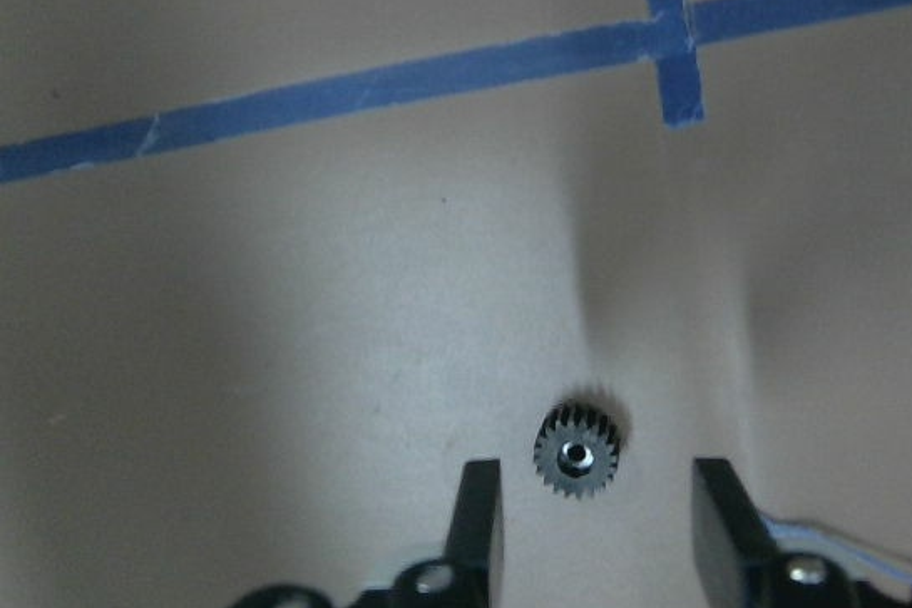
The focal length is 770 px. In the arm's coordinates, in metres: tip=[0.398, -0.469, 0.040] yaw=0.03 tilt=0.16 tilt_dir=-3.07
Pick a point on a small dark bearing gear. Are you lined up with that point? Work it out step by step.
Small dark bearing gear: at (578, 443)
Going straight down, the gripper lands at: (609, 442)
Gap right in the image ≈ -0.008 m
Gap up in the image ≈ -0.001 m
Image right, in the arm's axes = (cos(yaw), sin(yaw)) = (cos(0.03), sin(0.03)) = (1.000, 0.030)
Image up, in the arm's axes = (-sin(yaw), cos(yaw)) = (-0.030, 1.000)
Move = gap right · image right + gap up · image up = -0.008 · (1.000, 0.030) + (-0.001) · (-0.030, 1.000) = (-0.008, -0.001) m
New position = tip + move = (0.398, -0.469) + (-0.008, -0.001) = (0.390, -0.470) m
Distance to move = √((-0.008)² + (-0.001)²) = 0.008 m
Lined up (within 0.02 m)? 0.008 < 0.02, so yes
